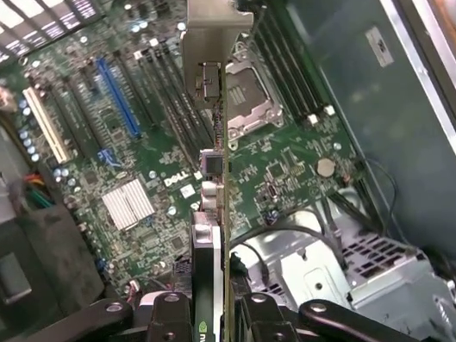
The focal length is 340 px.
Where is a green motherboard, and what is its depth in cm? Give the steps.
Pixel: (108, 115)
Edges: (49, 170), (304, 51)
Apparent span = √((304 − 49)² + (170 − 51)²) = 281 px
Actual span ≈ 30.7 cm
Distance = focal length × actual span ÷ apparent span = 340 × 30.7 ÷ 281 = 37.1 cm
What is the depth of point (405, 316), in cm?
29.2
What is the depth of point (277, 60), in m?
0.37
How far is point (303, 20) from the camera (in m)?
0.35
